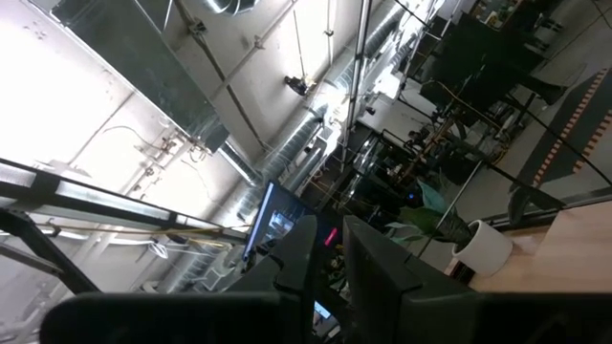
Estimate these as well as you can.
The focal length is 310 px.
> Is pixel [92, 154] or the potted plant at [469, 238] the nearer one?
the potted plant at [469, 238]
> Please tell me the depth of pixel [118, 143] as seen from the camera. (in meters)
2.558 meters
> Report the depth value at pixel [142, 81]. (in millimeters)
1924 millimeters
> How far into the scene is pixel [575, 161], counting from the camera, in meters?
2.440 meters
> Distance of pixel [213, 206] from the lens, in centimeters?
426.7 centimeters
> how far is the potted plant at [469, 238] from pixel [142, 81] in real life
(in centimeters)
199.0 centimeters
